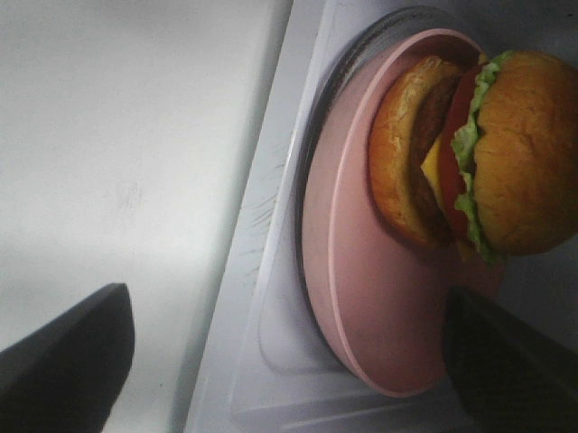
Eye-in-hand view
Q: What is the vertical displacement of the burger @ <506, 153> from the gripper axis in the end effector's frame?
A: up: 2.0 cm
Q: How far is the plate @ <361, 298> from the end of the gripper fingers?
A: 15.3 cm
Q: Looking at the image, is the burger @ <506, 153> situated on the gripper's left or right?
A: right
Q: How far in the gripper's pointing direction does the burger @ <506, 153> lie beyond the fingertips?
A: 8.8 cm
